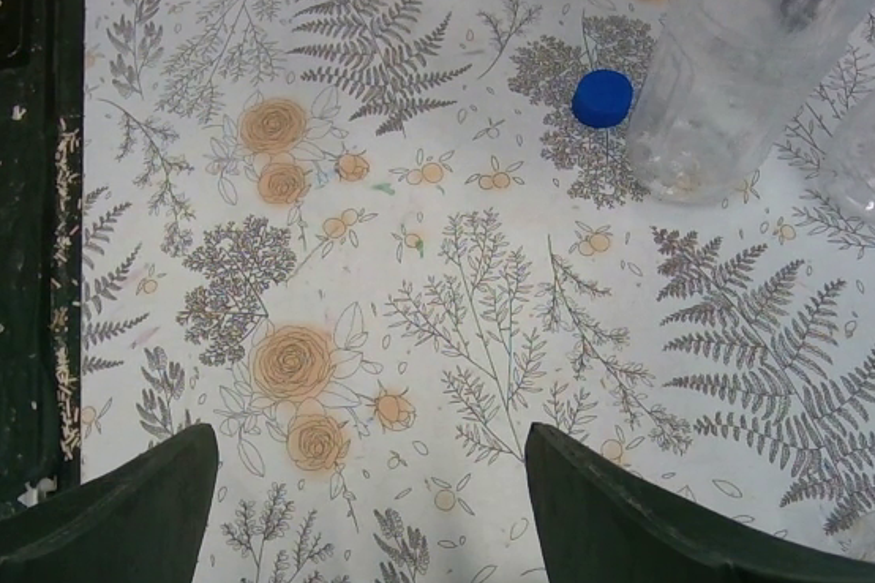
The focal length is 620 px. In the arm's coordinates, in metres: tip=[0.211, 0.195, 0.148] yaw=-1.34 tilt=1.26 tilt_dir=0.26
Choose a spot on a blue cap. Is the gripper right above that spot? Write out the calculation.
Blue cap: at (602, 100)
Spot straight below the gripper: (398, 518)
Gap right in the picture ~ 0.111 m
Gap up in the picture ~ 0.212 m
Picture right, in the arm's axes = (cos(yaw), sin(yaw)) = (cos(-1.34), sin(-1.34)) = (0.229, -0.973)
Picture up, in the arm's axes = (-sin(yaw), cos(yaw)) = (0.973, 0.229)
Move = gap right * picture right + gap up * picture up = 0.111 * (0.229, -0.973) + 0.212 * (0.973, 0.229) = (0.232, -0.059) m
Goal = tip + move = (0.211, 0.195) + (0.232, -0.059) = (0.443, 0.136) m
Distance to move = sqrt(0.232**2 + (-0.059)**2) = 0.239 m
Lined up (within 0.02 m)? 0.239 >= 0.02, so no
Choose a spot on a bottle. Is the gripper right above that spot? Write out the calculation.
Bottle: at (852, 166)
Spot straight below the gripper: (398, 518)
Gap right in the picture ~ 0.226 m
Gap up in the picture ~ 0.165 m
Picture right, in the arm's axes = (cos(yaw), sin(yaw)) = (cos(-1.34), sin(-1.34)) = (0.229, -0.973)
Picture up, in the arm's axes = (-sin(yaw), cos(yaw)) = (0.973, 0.229)
Move = gap right * picture right + gap up * picture up = 0.226 * (0.229, -0.973) + 0.165 * (0.973, 0.229) = (0.212, -0.182) m
Goal = tip + move = (0.211, 0.195) + (0.212, -0.182) = (0.423, 0.013) m
Distance to move = sqrt(0.212**2 + (-0.182)**2) = 0.279 m
Lined up (within 0.02 m)? 0.279 >= 0.02, so no
